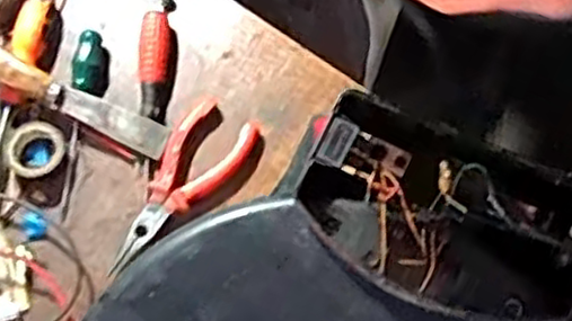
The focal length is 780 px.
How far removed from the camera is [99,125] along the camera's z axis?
22.17 inches

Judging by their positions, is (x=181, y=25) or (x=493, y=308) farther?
(x=181, y=25)

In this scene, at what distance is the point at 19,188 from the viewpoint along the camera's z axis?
1.885 feet

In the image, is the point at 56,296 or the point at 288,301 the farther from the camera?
the point at 56,296

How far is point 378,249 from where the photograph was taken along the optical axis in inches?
17.19

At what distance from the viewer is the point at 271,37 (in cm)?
59.5

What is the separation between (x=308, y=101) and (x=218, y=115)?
0.068 metres

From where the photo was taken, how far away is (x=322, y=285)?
0.444m

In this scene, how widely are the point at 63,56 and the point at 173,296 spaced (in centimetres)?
24.2

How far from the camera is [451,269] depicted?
0.438m

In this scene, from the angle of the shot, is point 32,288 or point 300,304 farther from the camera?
point 32,288

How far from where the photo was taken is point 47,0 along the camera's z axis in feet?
1.928

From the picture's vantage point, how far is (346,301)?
44.1cm

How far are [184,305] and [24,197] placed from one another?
196mm

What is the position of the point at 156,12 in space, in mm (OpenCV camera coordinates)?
(-98, -112, 584)

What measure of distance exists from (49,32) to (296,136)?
20.6 cm

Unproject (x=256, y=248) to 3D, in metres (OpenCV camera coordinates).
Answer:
(-0.017, 0.050, 0.447)

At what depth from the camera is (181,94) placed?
58.3 cm

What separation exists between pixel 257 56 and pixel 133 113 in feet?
0.337

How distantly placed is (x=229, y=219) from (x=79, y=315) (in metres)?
0.157

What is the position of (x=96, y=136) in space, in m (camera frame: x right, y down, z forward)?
(-0.139, -0.017, 0.572)
